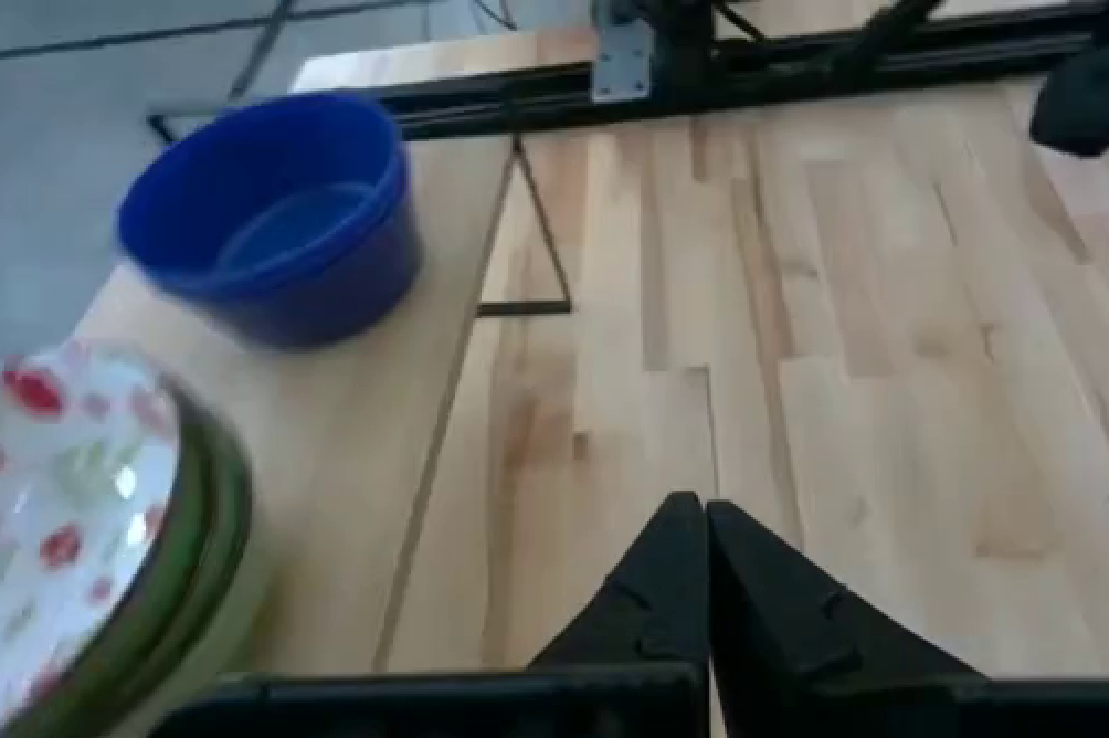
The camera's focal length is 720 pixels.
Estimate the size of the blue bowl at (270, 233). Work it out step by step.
Physical size ≈ 10.9 cm
Edges: (137, 262), (407, 195)
Apparent size = √((407 − 137)² + (262 − 195)²) = 278 px
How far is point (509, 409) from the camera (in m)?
0.47
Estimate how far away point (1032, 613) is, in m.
0.36
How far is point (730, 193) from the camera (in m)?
0.56
